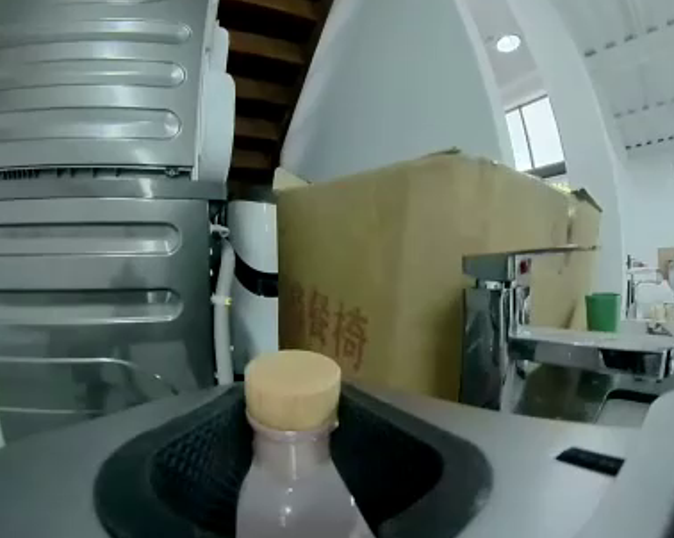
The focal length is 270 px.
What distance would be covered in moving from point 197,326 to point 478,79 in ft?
3.42

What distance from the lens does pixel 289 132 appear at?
2.05 meters

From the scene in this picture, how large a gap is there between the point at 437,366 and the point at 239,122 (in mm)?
1850

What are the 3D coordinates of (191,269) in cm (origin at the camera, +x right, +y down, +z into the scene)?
(-20.1, 0.2, 33.8)

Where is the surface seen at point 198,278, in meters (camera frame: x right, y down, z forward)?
(-0.192, 0.015, 0.343)

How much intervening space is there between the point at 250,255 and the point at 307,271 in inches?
24.09

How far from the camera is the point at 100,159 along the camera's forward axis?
264mm

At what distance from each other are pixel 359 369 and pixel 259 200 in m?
0.88

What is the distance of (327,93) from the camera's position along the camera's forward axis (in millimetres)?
1515

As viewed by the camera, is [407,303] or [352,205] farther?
[352,205]

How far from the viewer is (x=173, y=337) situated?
12.74 inches

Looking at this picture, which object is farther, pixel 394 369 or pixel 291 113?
pixel 291 113

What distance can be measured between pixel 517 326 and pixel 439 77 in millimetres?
1027

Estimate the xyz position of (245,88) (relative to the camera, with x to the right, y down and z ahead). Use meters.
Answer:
(-0.521, -1.116, 1.378)

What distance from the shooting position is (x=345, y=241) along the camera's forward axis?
1.284 ft

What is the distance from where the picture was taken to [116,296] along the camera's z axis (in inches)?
11.11

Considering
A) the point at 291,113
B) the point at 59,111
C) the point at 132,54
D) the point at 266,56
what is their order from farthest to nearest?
the point at 291,113 → the point at 266,56 → the point at 132,54 → the point at 59,111

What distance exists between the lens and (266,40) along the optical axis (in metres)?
1.22

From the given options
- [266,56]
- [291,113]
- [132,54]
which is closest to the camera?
[132,54]

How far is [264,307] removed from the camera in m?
1.02

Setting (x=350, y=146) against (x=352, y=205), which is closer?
(x=352, y=205)

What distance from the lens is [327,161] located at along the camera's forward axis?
5.164 ft

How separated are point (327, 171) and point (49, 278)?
4.963ft
